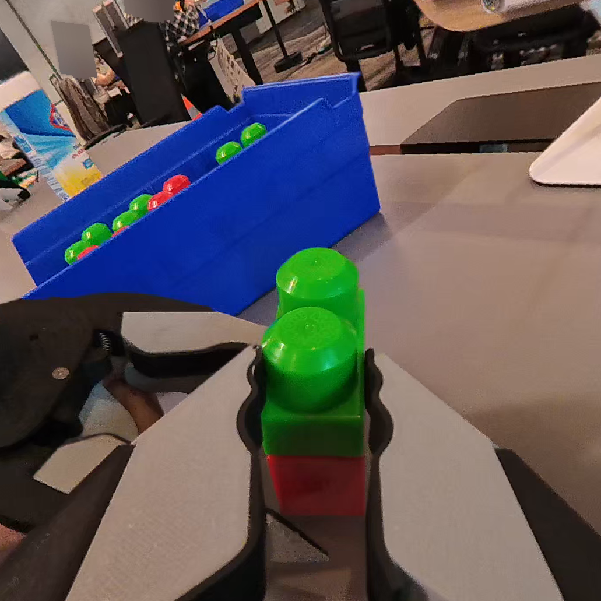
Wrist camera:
additional distance pixel (179, 158) beyond pixel (126, 508) ... 45 cm.
additional distance pixel (494, 221) beyond pixel (505, 598) ... 28 cm.
additional distance pixel (320, 302) beyond pixel (106, 502) ... 7 cm.
pixel (496, 97) depth ... 52 cm.
